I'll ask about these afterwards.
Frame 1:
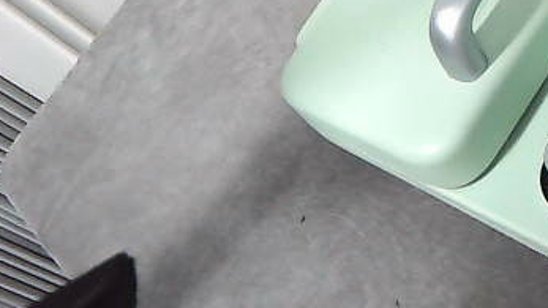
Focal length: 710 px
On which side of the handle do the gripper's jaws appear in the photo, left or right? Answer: left
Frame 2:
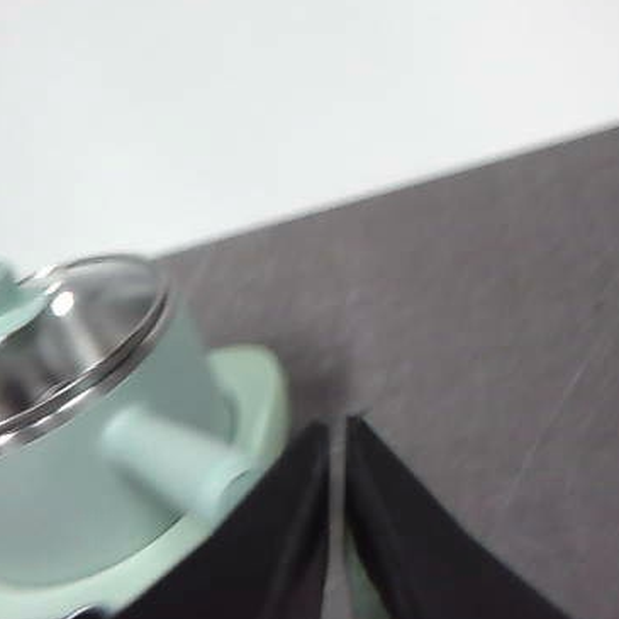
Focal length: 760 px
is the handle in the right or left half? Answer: left
